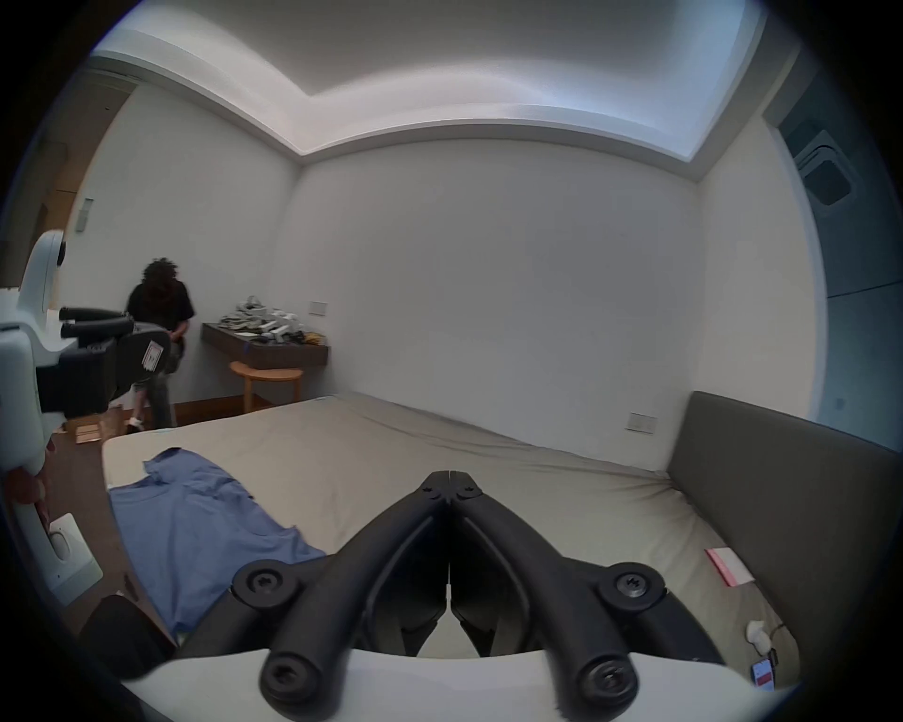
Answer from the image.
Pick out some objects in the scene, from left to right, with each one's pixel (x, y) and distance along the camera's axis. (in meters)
wooden stool: [249, 374]; 1.117 m
brown wall-mounted desk: [256, 355]; 1.215 m
white wall socket: [637, 422]; 1.192 m

